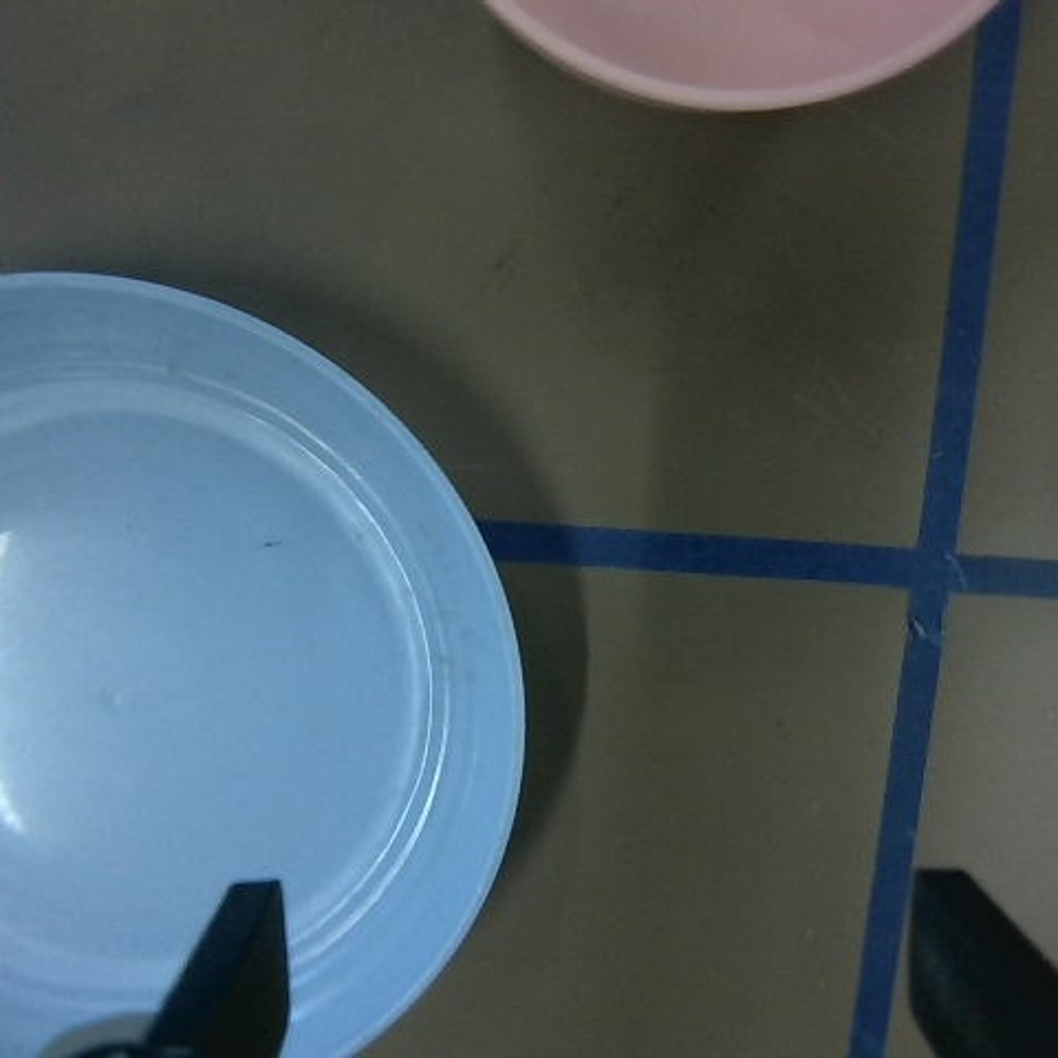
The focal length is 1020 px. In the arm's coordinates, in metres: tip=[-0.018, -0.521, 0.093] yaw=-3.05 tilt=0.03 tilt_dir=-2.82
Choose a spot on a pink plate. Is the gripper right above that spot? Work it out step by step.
Pink plate: pixel (679, 54)
Where the gripper would land: (552, 726)
Offset right in the picture ≈ 0.026 m
Offset up in the picture ≈ 0.154 m
Picture right, in the arm's axes = (cos(yaw), sin(yaw)) = (cos(-3.05), sin(-3.05)) = (-0.996, -0.091)
Picture up, in the arm's axes = (-sin(yaw), cos(yaw)) = (0.091, -0.996)
Move = offset right * picture right + offset up * picture up = 0.026 * (-0.996, -0.091) + 0.154 * (0.091, -0.996) = (-0.012, -0.156) m
New position = tip + move = (-0.018, -0.521) + (-0.012, -0.156) = (-0.030, -0.677) m
Distance to move = sqrt((-0.012)^2 + (-0.156)^2) = 0.156 m
Lined up (within 0.02 m)? 0.156 >= 0.02, so no
